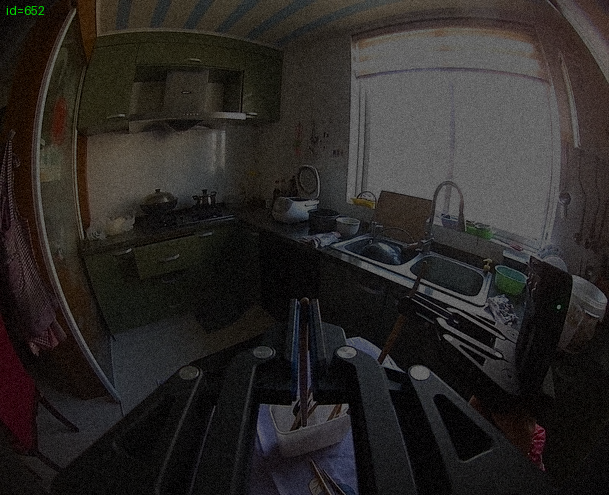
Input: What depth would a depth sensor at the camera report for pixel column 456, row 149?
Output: approximately 1.083 m
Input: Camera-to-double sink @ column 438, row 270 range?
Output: approximately 1.101 m
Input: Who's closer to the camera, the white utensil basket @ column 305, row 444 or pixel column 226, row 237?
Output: the white utensil basket @ column 305, row 444
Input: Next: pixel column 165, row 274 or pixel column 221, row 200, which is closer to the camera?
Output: pixel column 165, row 274
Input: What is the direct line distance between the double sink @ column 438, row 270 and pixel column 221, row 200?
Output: approximately 1.991 m
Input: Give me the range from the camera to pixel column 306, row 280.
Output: approximately 1.328 m
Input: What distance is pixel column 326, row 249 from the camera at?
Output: approximately 1.191 m
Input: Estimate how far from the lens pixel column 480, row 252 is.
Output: approximately 1.011 m
